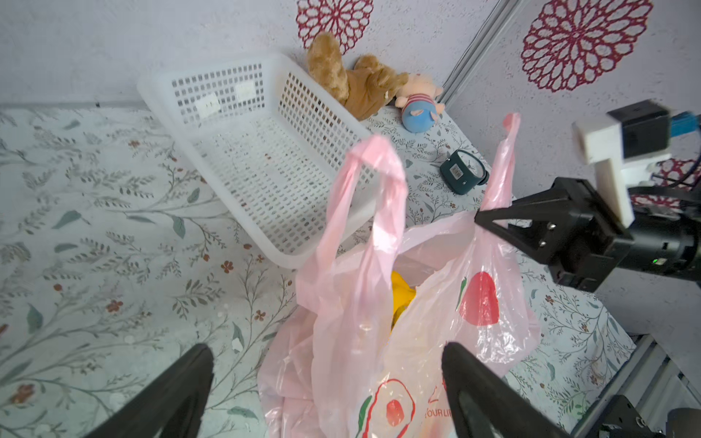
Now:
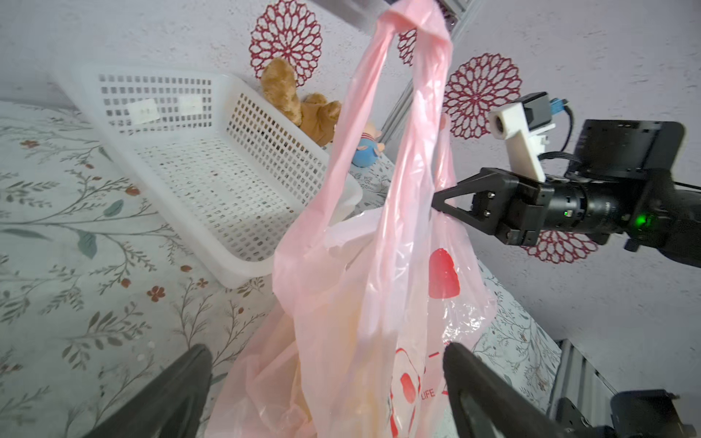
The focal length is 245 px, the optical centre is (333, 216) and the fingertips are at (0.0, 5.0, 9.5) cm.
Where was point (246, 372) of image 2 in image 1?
[290, 338]
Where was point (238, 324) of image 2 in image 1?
[287, 294]
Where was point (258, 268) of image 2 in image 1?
[297, 261]
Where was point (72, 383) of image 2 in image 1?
[180, 327]
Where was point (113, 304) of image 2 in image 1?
[199, 274]
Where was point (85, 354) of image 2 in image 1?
[185, 309]
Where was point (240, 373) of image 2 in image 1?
[285, 336]
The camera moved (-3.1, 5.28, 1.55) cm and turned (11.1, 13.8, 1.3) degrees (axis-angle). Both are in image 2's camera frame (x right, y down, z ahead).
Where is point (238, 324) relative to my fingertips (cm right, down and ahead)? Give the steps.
In image 1: (287, 294)
Lens distortion: small
Without the rotation = (287, 294) rotated by (-11.1, -13.8, -1.3) degrees = (217, 362)
Disparity in y = 362 - 324 = 38 px
Pixels from centre = 362 - 216 = 146 px
Depth = (focal length * move down - pixels from centre * move ahead) / disparity = (245 * 5.28 - 146 * 1.55) / 38 = (1293.6 - 226.3) / 38 = 1067.3 / 38 = 28.1 cm
Right of the camera ~ -10.9 cm
Down from the camera ~ 11.6 cm
Offset = (right, down, depth) - fingertips = (-10.9, 11.6, 28.1) - (0.0, 5.0, 9.5) = (-10.9, 6.6, 18.6) cm
Between the fingers? no
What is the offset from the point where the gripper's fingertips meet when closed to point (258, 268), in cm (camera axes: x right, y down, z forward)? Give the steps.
In image 1: (297, 261)
Lens distortion: small
Without the rotation = (297, 261) rotated by (-11.1, -13.8, -1.3) degrees = (231, 320)
Disparity in y = 320 - 268 = 52 px
Pixels from centre = 320 - 216 = 104 px
Depth = (focal length * move down - pixels from centre * move ahead) / disparity = (245 * 5.28 - 104 * 1.55) / 52 = (1293.6 - 161.2) / 52 = 1132.4 / 52 = 21.8 cm
Right of the camera ~ -6.6 cm
Down from the camera ~ 4.3 cm
Offset = (right, down, depth) - fingertips = (-6.6, 4.3, 21.8) - (0.0, 5.0, 9.5) = (-6.6, -0.7, 12.3) cm
Between the fingers? no
